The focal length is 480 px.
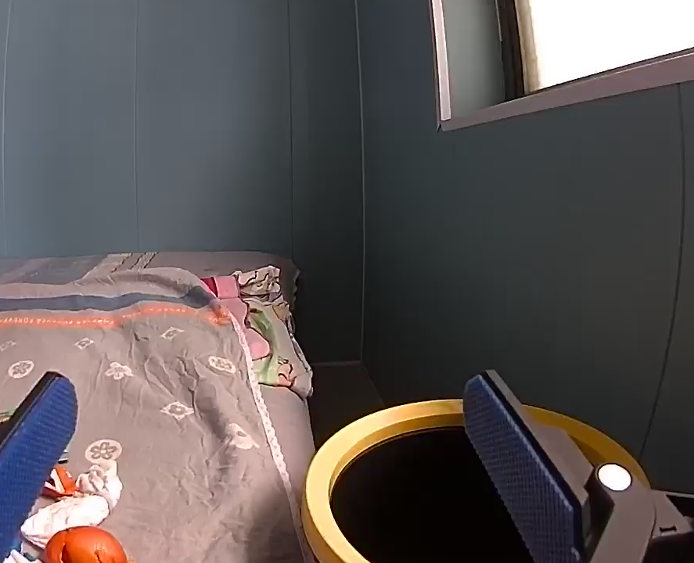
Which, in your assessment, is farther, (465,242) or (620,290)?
(465,242)

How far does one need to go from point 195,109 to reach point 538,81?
126.9 centimetres

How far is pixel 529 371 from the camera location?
0.697 meters

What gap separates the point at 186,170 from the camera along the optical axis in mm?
1715

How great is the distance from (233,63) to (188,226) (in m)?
0.654

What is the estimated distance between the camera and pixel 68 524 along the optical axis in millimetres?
316

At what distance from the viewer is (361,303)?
1.931 m

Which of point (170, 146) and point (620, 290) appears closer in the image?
point (620, 290)

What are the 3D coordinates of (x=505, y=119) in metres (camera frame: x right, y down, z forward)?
(0.266, -0.256, 0.727)

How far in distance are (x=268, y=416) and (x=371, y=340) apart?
1254 mm

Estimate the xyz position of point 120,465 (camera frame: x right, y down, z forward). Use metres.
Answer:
(-0.230, 0.202, 0.443)

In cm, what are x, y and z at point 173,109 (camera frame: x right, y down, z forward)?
(-64.9, -65.3, 165.5)

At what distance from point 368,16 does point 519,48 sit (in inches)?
32.19

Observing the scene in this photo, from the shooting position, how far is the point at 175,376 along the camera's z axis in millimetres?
631

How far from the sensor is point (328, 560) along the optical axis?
0.261 m

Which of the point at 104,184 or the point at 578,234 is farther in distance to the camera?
the point at 104,184

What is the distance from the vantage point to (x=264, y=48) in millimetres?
1661

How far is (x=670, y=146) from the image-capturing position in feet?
1.259

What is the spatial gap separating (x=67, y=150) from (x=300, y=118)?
3.088 ft

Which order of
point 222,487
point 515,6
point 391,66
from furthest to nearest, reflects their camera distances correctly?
point 391,66 > point 515,6 > point 222,487

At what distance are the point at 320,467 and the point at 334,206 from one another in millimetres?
1541

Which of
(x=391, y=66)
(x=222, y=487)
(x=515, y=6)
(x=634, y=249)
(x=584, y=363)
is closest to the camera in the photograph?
(x=222, y=487)

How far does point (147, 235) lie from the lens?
5.714 feet
